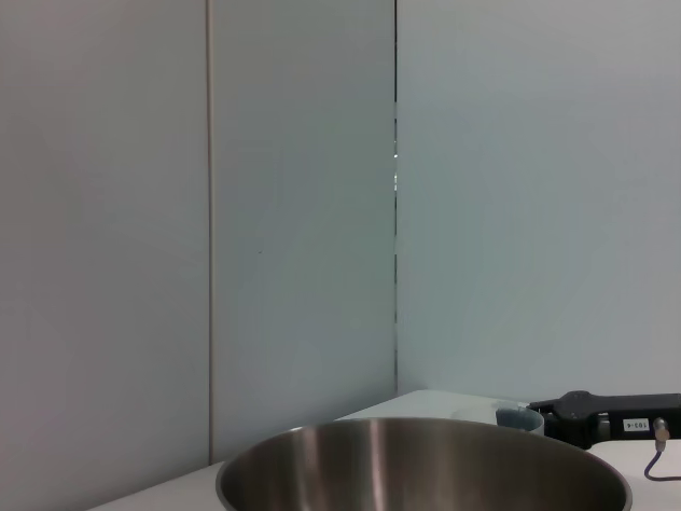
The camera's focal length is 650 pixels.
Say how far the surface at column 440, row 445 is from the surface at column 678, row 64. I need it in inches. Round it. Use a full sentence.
A string stretched from the surface at column 440, row 445 to the surface at column 678, row 64 would measure 23 inches.

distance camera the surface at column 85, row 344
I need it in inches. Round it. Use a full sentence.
From where the picture was taken, the surface at column 85, row 344 is about 21 inches away.

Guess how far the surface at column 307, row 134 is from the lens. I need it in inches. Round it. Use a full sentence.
The surface at column 307, row 134 lies at roughly 31 inches from the camera.

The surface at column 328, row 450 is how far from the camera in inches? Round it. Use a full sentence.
The depth at the surface at column 328, row 450 is 17 inches.

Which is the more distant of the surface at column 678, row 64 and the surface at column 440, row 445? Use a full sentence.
Of the surface at column 678, row 64 and the surface at column 440, row 445, the one farther from the camera is the surface at column 678, row 64.

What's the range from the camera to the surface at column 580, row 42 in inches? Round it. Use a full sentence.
In this image, the depth of the surface at column 580, row 42 is roughly 33 inches.

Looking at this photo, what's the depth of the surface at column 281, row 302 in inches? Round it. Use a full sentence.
The surface at column 281, row 302 lies at roughly 30 inches from the camera.

